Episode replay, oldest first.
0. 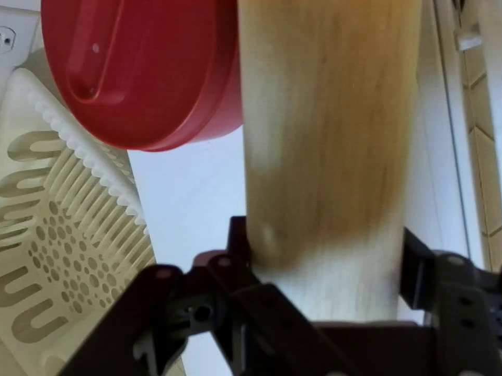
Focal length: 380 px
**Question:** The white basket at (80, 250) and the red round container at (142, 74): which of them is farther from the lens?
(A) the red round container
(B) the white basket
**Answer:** B

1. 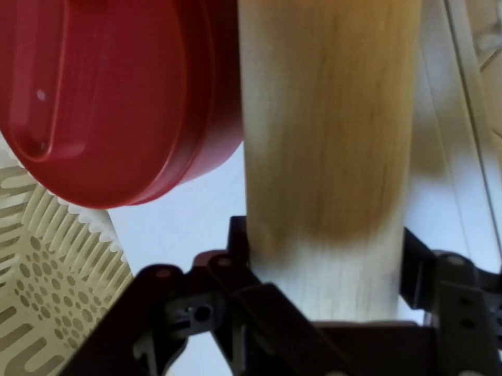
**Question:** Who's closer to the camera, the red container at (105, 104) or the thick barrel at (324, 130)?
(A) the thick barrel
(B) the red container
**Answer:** A

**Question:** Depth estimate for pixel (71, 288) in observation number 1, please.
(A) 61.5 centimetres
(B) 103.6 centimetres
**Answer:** A

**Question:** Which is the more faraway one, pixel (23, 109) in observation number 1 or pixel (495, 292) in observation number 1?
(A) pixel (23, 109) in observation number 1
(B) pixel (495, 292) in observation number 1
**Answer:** A

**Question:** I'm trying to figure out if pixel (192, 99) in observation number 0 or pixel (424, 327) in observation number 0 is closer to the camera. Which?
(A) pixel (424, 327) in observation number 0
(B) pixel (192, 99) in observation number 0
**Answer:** A

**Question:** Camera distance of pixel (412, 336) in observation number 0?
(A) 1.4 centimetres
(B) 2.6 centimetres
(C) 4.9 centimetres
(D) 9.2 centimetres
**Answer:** D

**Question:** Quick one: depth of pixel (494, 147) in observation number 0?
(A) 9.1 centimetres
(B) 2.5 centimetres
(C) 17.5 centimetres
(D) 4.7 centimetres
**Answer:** C

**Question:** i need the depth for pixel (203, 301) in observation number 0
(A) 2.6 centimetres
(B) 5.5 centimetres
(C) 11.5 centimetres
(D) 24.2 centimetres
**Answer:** C

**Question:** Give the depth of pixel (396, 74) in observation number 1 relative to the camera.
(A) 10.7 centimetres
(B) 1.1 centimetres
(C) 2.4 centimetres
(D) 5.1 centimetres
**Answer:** A

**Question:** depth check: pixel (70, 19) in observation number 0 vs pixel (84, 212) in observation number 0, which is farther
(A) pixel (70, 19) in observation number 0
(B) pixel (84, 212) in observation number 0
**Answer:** B

